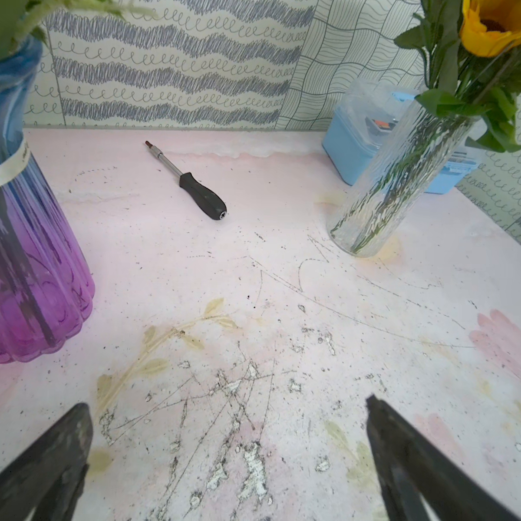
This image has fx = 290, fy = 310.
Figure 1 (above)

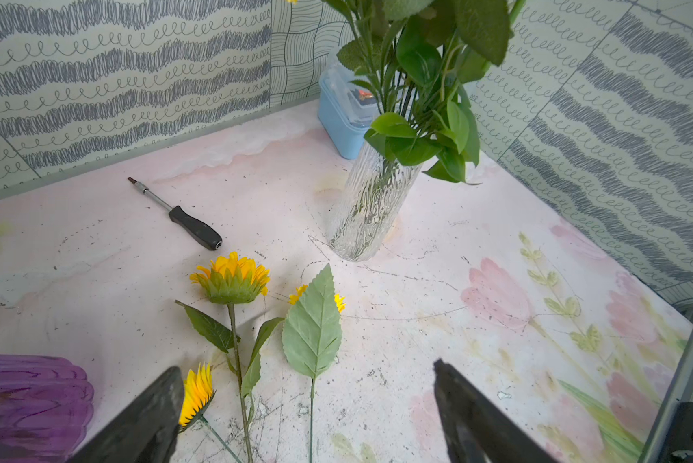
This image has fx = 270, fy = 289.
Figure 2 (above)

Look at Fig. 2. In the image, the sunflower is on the left.
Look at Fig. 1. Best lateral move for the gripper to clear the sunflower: left.
